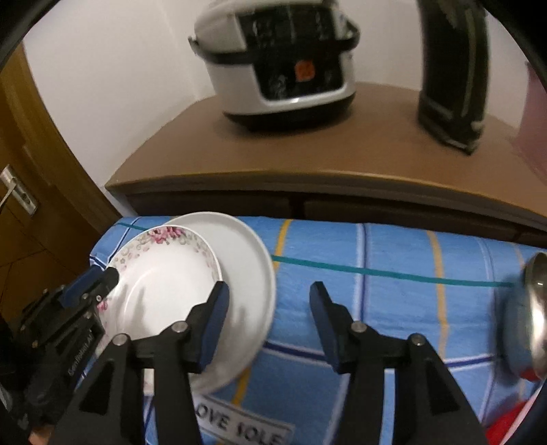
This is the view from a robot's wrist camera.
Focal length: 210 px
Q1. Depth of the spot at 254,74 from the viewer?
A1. 18.0 centimeters

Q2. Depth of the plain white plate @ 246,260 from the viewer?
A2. 20.0 centimeters

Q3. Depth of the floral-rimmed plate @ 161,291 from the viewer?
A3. 19.7 centimeters

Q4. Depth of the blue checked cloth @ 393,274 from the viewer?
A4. 15.8 centimeters

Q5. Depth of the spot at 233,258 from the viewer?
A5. 20.6 centimeters

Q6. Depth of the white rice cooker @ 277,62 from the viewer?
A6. 16.5 centimeters

